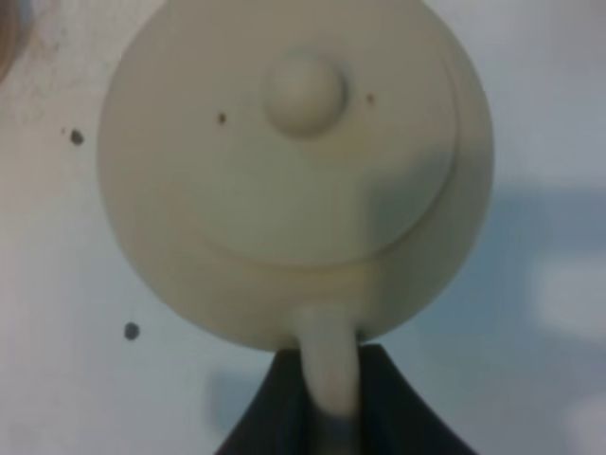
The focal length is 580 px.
The distance between the camera and the spot at (x=590, y=277) comes out to 27.3cm.
The spot at (x=344, y=409) sits 9.9cm from the camera.
Of the spot at (x=80, y=378) and the spot at (x=583, y=18), nearest the camera position is the spot at (x=80, y=378).
Along the camera's viewing axis, the spot at (x=537, y=248) is 26.9cm out.
The real-world distance between the spot at (x=191, y=329) and the spot at (x=87, y=411) is approximately 4.9cm.
The spot at (x=191, y=329) lies at roughly 23.5cm from the camera.
